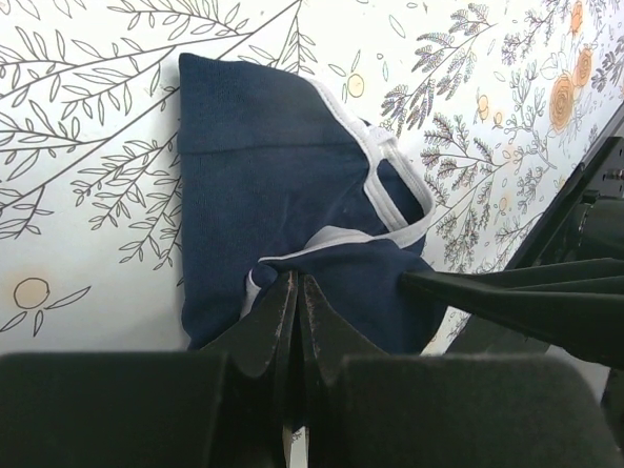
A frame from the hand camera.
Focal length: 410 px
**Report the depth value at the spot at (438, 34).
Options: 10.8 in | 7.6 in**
7.6 in

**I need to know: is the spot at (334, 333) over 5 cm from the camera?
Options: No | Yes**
Yes

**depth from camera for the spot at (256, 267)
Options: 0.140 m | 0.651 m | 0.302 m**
0.140 m

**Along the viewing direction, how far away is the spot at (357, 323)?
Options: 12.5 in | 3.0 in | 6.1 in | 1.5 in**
6.1 in

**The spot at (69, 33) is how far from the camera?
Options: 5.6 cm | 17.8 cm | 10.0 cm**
10.0 cm

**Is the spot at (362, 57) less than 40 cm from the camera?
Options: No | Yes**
Yes

